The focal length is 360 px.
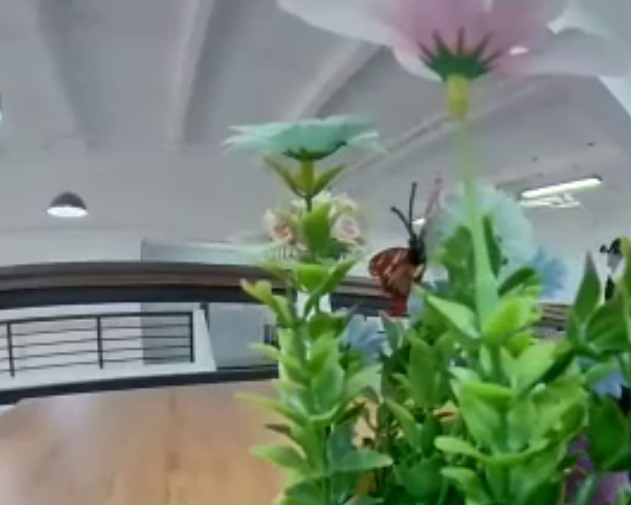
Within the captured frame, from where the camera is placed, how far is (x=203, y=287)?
2.501 feet

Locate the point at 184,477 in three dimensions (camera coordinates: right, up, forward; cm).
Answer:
(-12.4, -17.8, 27.2)

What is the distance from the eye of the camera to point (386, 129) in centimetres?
494.2

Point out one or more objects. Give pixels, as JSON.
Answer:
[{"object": "green plastic leaves", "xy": [498, 420]}]

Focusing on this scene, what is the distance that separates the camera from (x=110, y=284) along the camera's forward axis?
0.709 meters

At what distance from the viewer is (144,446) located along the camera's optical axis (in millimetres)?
349

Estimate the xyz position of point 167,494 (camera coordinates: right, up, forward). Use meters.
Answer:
(-0.129, -0.174, 0.243)

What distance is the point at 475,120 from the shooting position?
3.980 meters

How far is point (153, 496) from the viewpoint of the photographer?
9.45 inches

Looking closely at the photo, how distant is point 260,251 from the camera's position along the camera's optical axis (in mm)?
526

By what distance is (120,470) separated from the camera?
11.37 inches
